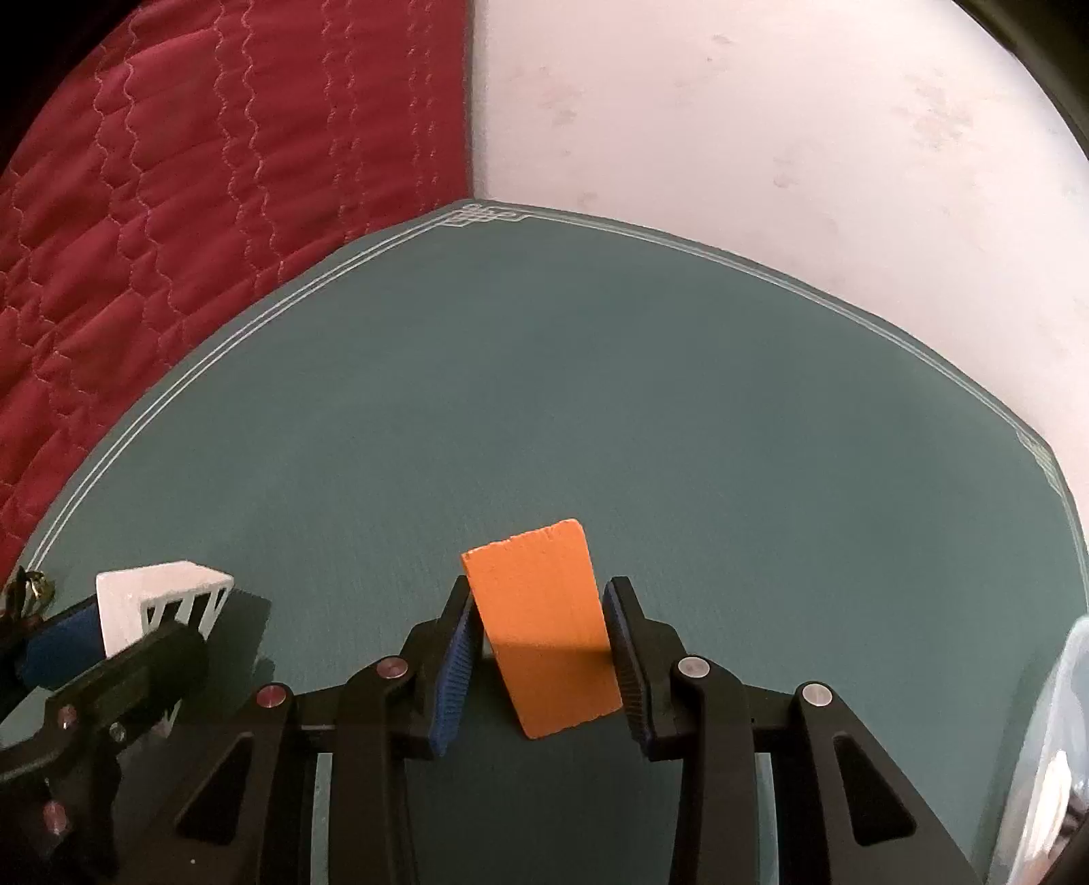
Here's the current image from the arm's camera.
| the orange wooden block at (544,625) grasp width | 2.7 centimetres. |
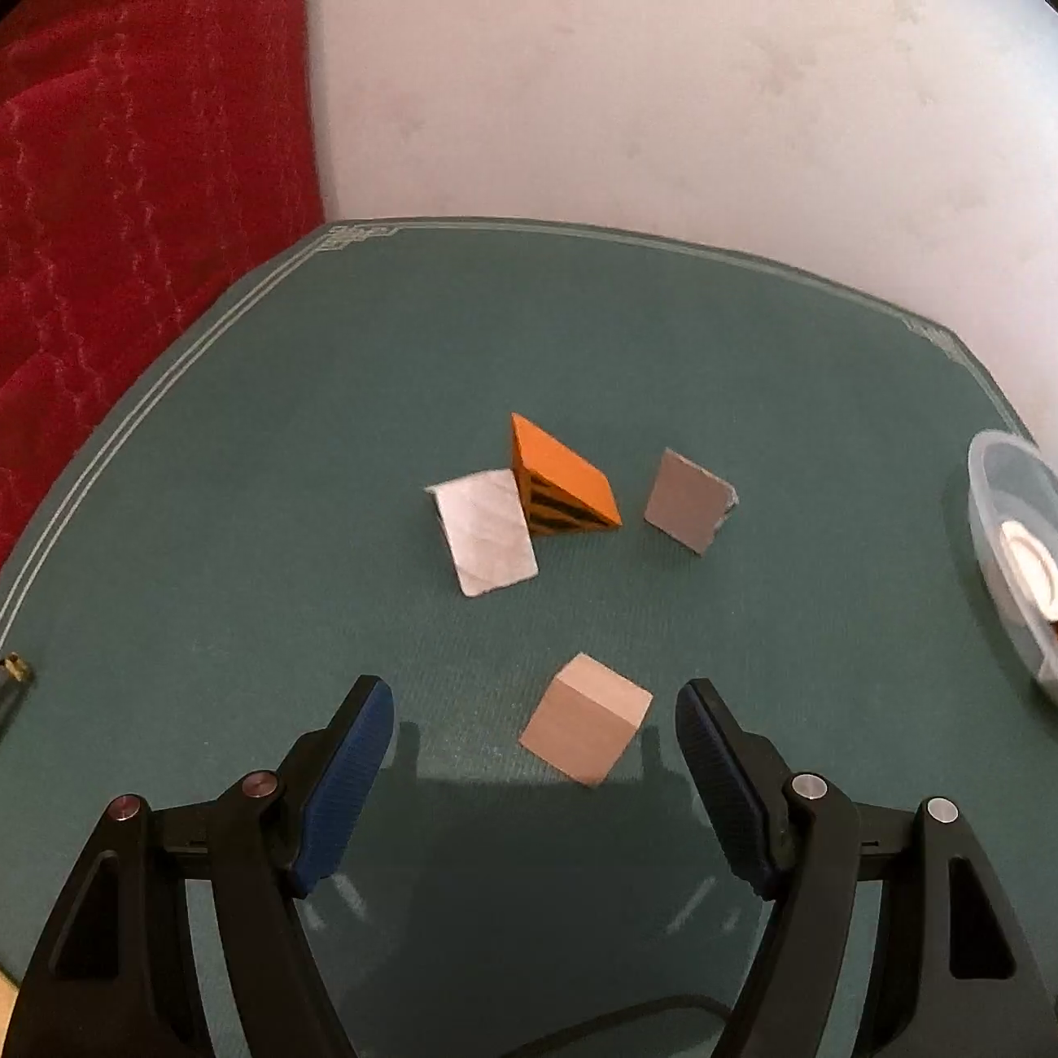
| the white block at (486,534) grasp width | 2.9 centimetres. |
